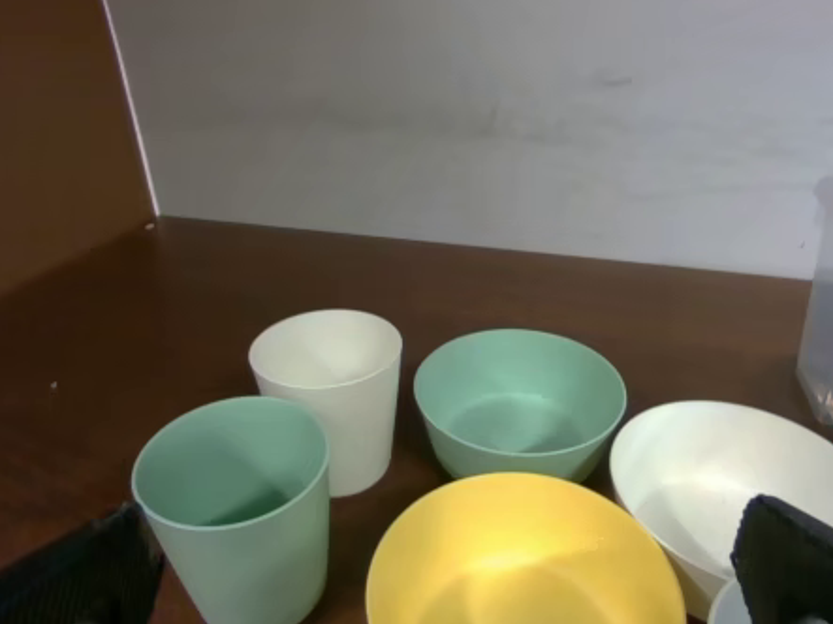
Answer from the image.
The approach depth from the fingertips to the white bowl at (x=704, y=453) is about 0.203 metres.
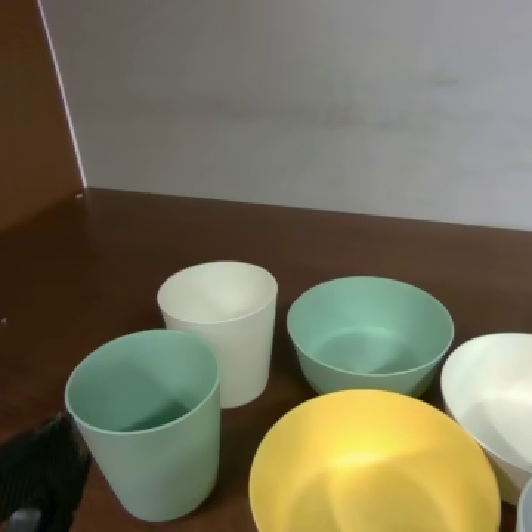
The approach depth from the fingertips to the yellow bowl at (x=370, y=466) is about 0.135 metres.
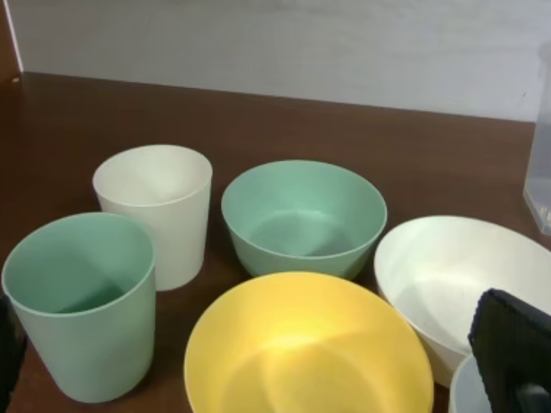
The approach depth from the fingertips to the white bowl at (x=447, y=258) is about 0.202 metres.
